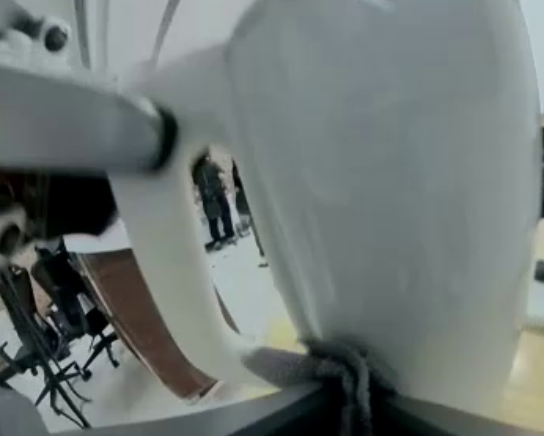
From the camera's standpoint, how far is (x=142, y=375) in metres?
1.426

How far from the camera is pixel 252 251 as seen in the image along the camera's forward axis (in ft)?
10.249

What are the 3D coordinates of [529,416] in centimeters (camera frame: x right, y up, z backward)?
(16.7, -13.5, -6.1)

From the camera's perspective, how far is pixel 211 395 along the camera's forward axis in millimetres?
880

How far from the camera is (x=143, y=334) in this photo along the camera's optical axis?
852 mm

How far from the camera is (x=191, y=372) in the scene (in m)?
0.882

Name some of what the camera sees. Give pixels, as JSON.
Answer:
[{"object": "dark grey cloth", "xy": [345, 406]}]

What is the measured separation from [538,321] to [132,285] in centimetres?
104.6

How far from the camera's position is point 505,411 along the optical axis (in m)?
0.077

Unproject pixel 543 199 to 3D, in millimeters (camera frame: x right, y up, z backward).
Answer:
(811, 108, -429)

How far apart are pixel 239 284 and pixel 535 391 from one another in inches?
91.70

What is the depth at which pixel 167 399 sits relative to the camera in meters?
1.136

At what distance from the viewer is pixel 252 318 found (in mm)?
1656
